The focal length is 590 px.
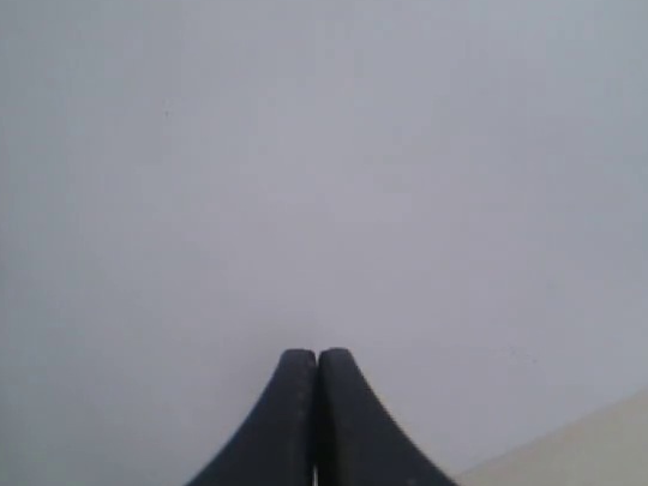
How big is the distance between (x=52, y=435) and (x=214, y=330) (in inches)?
8.25

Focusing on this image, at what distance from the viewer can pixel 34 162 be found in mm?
568

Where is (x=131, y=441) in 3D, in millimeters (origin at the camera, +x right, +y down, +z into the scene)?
(-211, 216, 654)

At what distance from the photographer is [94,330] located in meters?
0.613

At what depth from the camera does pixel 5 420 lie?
0.639 meters

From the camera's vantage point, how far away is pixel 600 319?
643 millimetres

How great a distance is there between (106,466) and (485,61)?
0.584 m

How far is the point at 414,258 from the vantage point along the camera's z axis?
0.629 metres

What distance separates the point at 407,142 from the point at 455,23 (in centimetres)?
12.0

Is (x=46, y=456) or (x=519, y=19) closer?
(x=519, y=19)

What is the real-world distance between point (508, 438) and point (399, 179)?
12.64 inches

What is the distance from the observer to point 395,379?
2.177ft

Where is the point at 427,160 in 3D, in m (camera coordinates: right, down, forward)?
(0.105, -0.084, 0.599)

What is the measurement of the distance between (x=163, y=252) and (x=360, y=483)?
55.2 centimetres

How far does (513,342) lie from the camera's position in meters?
0.652

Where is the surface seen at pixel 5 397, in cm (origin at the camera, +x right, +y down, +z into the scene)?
(-33.8, 16.4, 63.2)

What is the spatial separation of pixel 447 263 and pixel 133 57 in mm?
374

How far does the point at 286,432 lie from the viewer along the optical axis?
8.5 centimetres

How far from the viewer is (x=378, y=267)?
2.070 feet

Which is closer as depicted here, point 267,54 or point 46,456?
point 267,54
